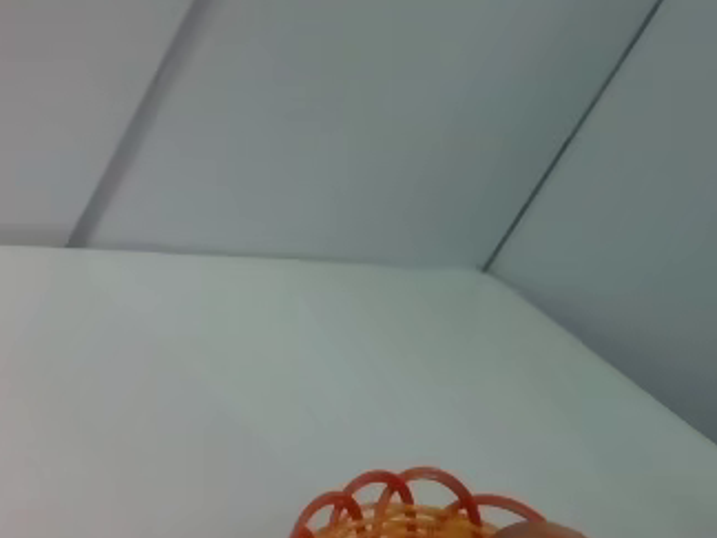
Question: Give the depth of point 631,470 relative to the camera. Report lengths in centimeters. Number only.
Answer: 69.1

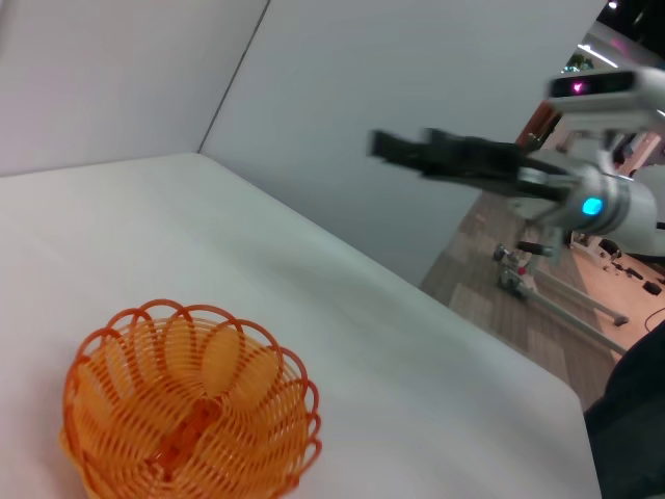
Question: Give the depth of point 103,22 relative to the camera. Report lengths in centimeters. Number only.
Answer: 52.9

